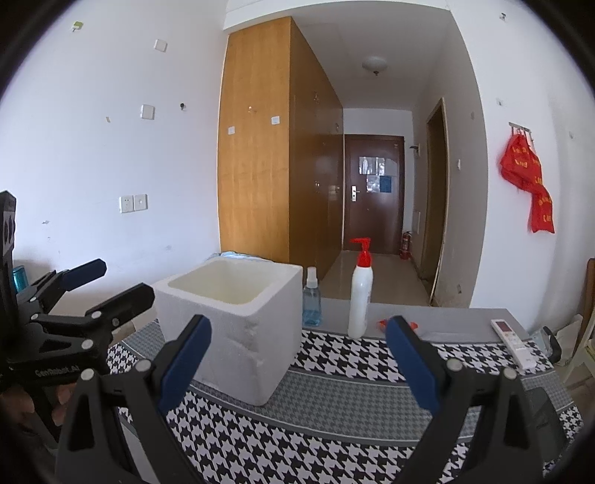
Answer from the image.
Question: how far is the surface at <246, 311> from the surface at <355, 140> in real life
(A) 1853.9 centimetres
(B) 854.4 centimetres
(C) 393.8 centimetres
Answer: C

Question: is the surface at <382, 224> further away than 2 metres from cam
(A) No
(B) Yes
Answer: B

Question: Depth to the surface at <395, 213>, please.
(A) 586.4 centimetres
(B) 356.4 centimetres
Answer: B

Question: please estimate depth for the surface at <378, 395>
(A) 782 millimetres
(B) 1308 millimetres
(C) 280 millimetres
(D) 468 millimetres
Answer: C

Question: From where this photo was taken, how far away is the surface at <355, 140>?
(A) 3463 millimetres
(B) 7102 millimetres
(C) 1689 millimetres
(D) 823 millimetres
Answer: A

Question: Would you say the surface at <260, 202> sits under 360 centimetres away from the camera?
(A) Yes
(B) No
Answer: A

